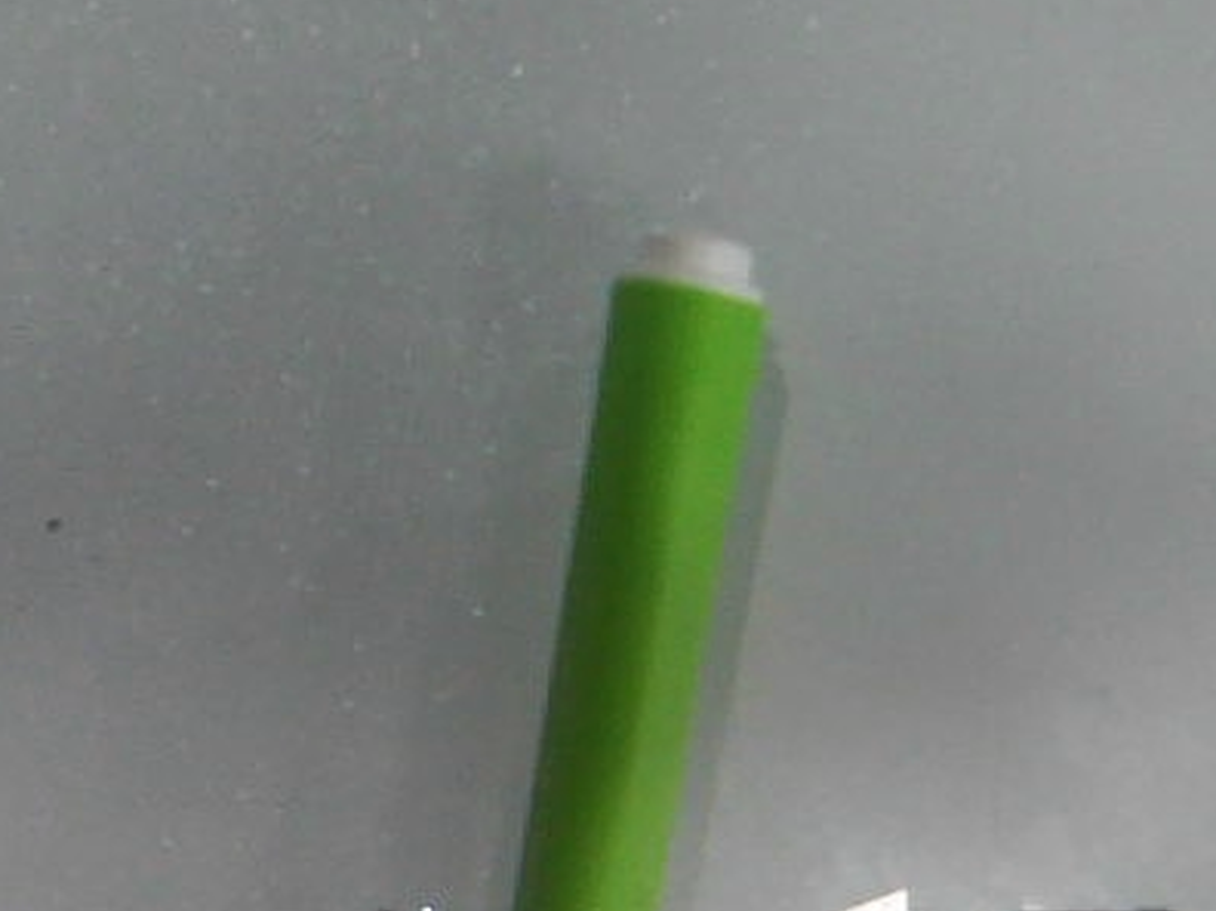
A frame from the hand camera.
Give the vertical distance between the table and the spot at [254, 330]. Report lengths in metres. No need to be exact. 0.00
